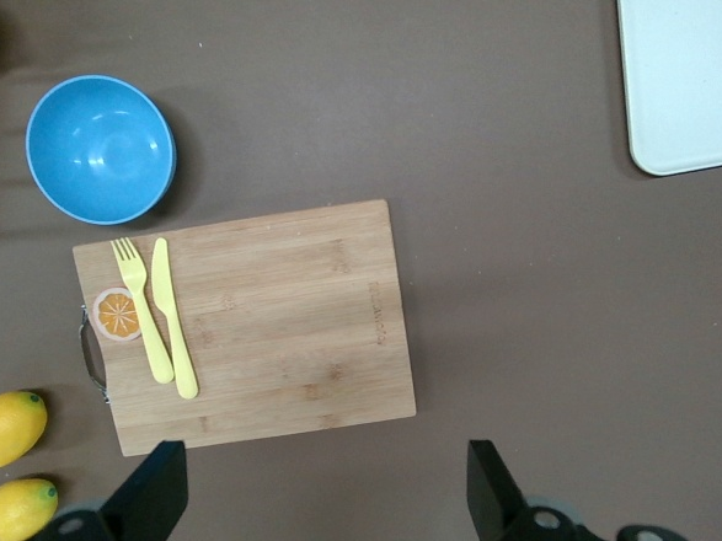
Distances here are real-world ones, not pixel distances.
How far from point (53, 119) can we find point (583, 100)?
0.519m

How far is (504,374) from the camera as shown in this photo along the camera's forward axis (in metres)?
0.528

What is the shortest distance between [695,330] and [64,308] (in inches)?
27.18

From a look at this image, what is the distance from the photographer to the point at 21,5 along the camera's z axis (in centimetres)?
46.6

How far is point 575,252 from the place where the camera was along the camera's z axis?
51.0 centimetres

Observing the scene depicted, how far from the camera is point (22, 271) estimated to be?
1.648 feet

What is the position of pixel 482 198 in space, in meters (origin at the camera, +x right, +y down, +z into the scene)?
(0.128, -0.075, 0.500)

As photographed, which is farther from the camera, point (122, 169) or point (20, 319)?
point (20, 319)

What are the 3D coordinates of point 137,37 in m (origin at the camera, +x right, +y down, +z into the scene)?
(-0.224, -0.233, 0.471)

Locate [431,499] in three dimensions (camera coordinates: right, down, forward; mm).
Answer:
(81, 265, 549)

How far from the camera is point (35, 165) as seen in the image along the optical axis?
435mm

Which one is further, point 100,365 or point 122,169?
point 100,365

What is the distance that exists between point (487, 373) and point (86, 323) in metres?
0.441

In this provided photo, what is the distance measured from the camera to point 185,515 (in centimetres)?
54.6

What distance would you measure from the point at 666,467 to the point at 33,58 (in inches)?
32.09

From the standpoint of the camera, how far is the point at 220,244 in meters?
0.487

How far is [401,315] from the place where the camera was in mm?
502

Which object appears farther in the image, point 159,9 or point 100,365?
point 100,365

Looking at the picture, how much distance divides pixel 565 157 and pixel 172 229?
41.7cm

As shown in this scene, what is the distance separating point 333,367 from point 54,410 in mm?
318

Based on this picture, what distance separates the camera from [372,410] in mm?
517
